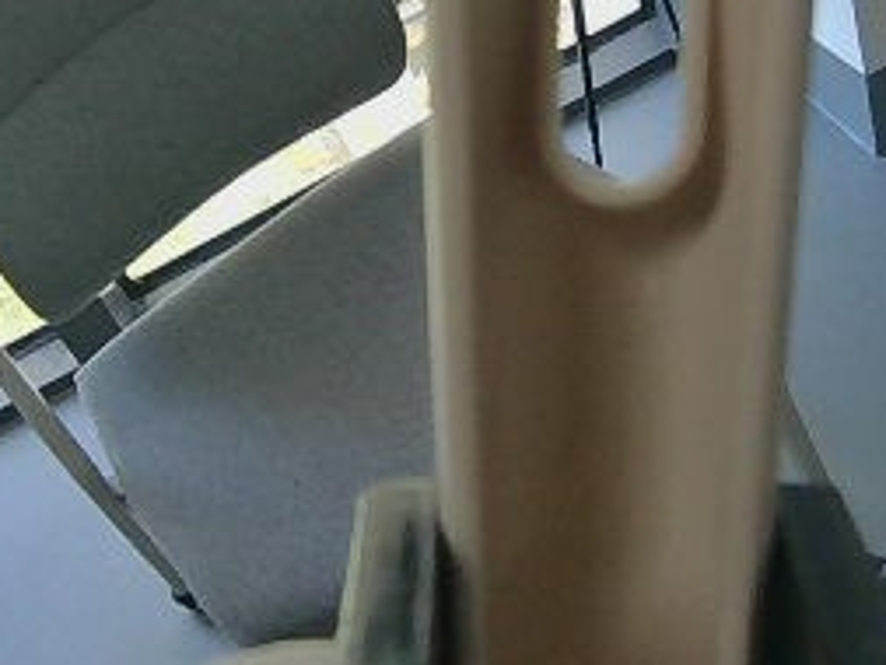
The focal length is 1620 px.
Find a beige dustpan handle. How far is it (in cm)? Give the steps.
Location: (607, 320)
Edge pixels: (432, 267), (786, 267)
Size in pixels = 786 − 432 = 354 px
True size ≈ 2.9 cm
Distance = focal length × true size / size in pixels = 1620 × 2.9 / 354 = 13.3 cm
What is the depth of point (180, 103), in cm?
135.6
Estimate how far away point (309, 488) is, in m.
1.215
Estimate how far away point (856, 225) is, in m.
1.873
